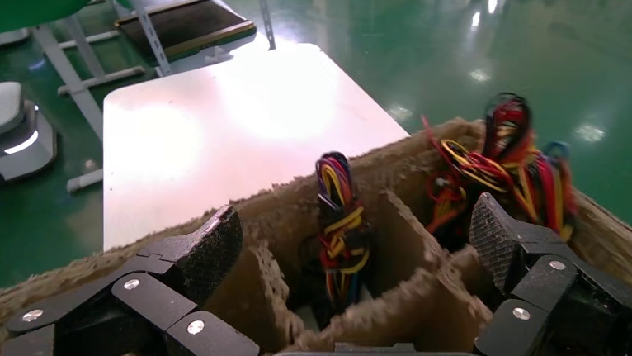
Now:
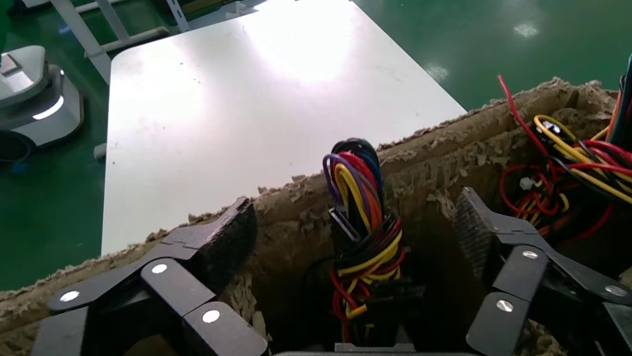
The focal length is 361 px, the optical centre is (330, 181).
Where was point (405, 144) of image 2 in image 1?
[364, 157]
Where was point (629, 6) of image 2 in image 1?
[558, 59]
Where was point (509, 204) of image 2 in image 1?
[432, 196]
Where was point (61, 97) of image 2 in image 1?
[35, 132]
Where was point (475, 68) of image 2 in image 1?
[432, 109]
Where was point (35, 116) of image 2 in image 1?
[6, 151]
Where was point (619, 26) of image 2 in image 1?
[551, 76]
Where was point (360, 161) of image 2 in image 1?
[339, 164]
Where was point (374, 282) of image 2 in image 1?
[348, 237]
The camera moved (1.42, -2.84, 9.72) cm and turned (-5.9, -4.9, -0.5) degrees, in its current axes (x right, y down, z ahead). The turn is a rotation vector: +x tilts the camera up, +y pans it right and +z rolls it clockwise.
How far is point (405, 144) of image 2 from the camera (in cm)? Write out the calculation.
Match in image 1: (364, 157)
Lens distortion: small
Corrected for the turn = (364, 157) rotated by (5.9, 4.9, 0.5) degrees = (397, 119)
Parallax in y = 119 - 144 = -25 px
Pixels from centre = 119 - 181 = -62 px
Depth = (focal length * move down - pixels from centre * move ahead) / parallax = (361 * (-2.84) - (-62) * 9.72) / (-25) = (-1025.24 - (-602.64)) / (-25) = -422.6 / (-25) = 16.9 cm
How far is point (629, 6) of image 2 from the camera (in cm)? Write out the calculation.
Match in image 1: (558, 59)
Lens distortion: small
Corrected for the turn = (558, 59) rotated by (5.9, 4.9, 0.5) degrees = (617, 9)
Parallax in x = 617 - 629 = -12 px
Pixels from centre = 617 - 330 = 287 px
Depth = (focal length * move right - pixels from centre * move ahead) / parallax = (361 * 1.42 - 287 * 9.72) / (-12) = (512.62 - 2789.64) / (-12) = -2277.02 / (-12) = 189.8 cm
